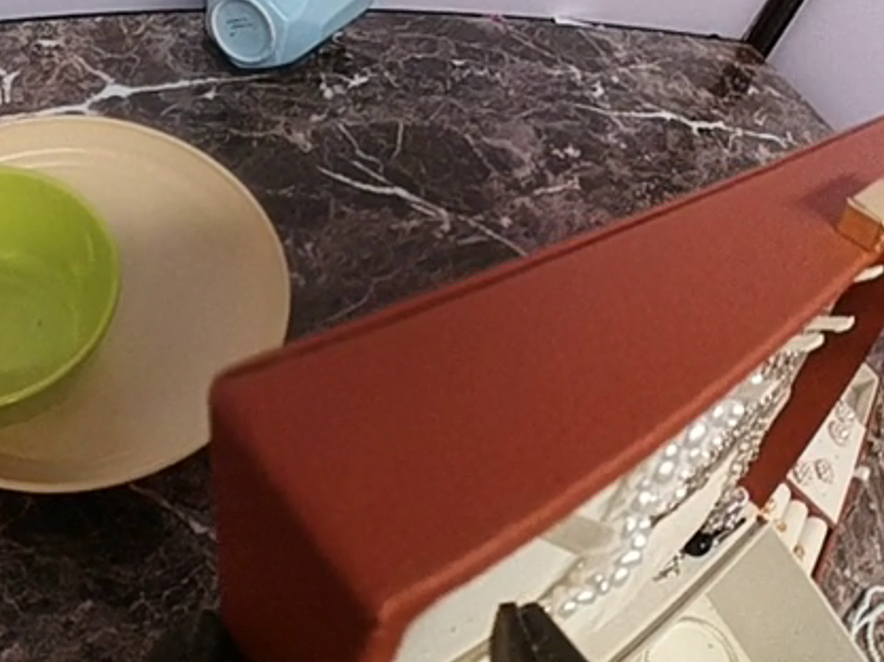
In a coordinate system for this image where y increases upward, would the gold latch get a higher y value than the case lid?
A: yes
B: no

A

In pixel coordinates with the origin at the top-left and y increasing downward, which has the smaller y value: the case lid or the gold latch?
A: the case lid
B: the gold latch

B

Within the frame, could more equal-width items be lined up side by side to the right of the gold latch than to its left?
A: yes
B: no

B

Which way should the gripper drift, left or right, to steer clear of the gold latch?
A: right
B: left

B

Were the two exactly the same model, which would appear bigger in this gripper's view, the case lid or the gold latch?
A: the case lid
B: the gold latch

A

